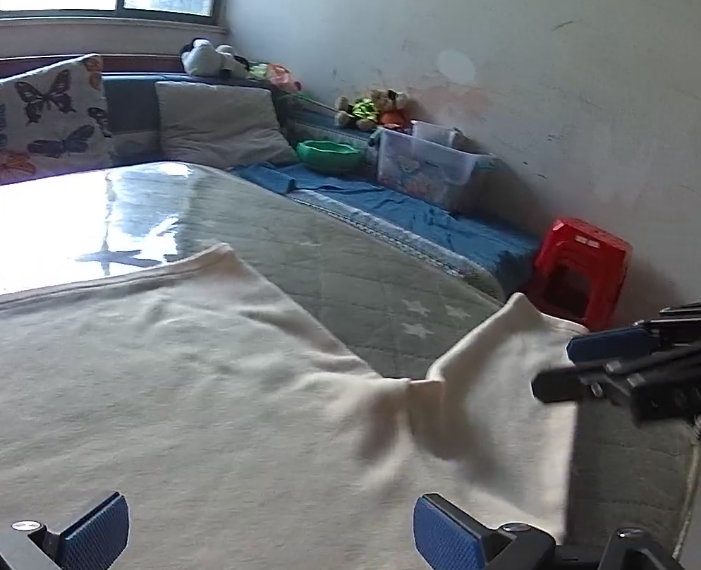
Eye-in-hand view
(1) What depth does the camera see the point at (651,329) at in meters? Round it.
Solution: 0.25 metres.
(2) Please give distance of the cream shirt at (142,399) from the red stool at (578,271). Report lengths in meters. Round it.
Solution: 1.70 metres.
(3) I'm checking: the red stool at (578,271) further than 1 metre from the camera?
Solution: Yep.
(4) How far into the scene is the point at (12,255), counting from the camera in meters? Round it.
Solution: 0.36 metres.
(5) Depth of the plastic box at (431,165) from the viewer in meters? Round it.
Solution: 2.04 metres.
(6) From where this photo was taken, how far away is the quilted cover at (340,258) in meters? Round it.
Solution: 0.47 metres.
